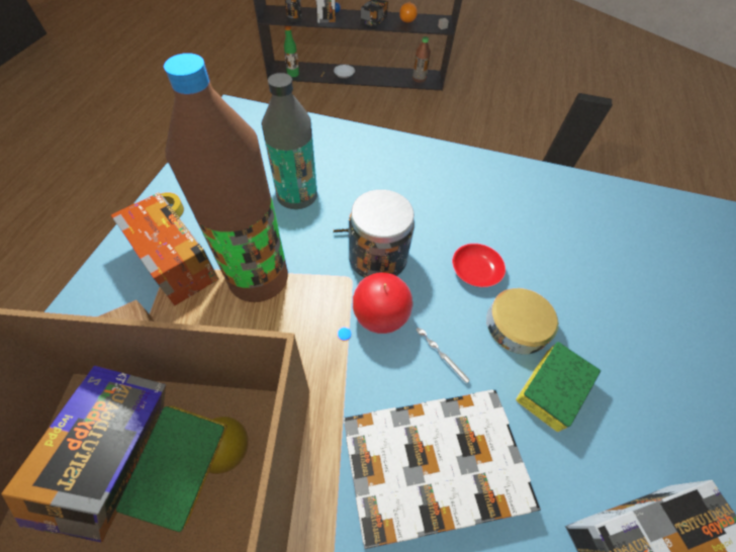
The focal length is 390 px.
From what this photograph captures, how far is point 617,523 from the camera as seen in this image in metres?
0.372

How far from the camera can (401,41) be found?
223.2cm

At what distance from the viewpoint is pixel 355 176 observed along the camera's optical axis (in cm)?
69.1

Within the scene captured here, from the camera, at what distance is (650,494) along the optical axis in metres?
0.431

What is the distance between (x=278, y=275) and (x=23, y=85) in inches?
89.56

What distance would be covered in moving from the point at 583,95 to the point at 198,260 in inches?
50.27

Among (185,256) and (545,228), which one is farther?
(545,228)

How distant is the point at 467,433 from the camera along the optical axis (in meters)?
0.447

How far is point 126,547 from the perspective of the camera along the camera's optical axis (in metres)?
0.387

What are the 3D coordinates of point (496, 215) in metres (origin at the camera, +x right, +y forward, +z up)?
(0.210, 0.655, 0.099)

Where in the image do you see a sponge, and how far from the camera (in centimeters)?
[558,386], 47.0 centimeters

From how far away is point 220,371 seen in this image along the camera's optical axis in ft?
1.405

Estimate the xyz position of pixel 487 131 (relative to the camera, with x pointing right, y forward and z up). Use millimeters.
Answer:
(545, 1828, 659)

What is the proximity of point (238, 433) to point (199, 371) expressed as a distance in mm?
82

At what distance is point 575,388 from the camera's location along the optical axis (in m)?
0.470

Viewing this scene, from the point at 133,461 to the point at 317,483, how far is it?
18.6 cm

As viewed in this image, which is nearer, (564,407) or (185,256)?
(564,407)

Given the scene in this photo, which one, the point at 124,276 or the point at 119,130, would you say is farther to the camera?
the point at 119,130

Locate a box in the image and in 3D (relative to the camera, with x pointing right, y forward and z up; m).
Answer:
(166,248), at (-0.261, 0.501, 0.036)

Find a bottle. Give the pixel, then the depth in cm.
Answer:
(224,183), 36.3 cm
